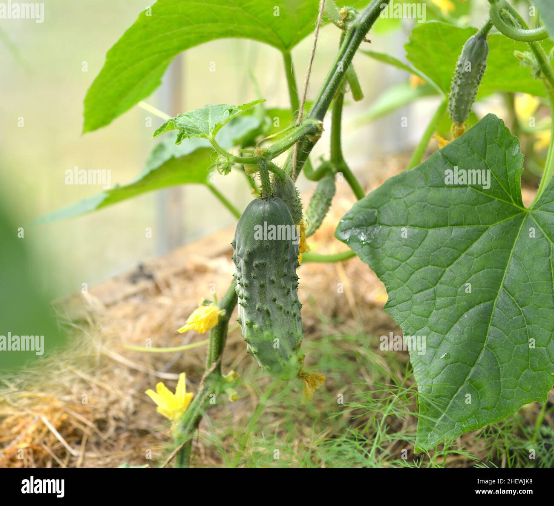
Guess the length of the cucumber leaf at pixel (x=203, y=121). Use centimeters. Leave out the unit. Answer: 5.7
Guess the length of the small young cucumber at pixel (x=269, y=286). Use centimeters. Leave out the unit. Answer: 9.3
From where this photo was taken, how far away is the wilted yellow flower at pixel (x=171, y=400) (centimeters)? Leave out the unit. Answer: 52.3
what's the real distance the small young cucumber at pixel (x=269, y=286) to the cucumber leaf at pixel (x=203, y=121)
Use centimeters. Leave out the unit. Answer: 9.1
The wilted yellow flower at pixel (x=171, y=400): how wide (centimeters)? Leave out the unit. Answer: 2.5
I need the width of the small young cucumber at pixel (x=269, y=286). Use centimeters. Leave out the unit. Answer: 3.1
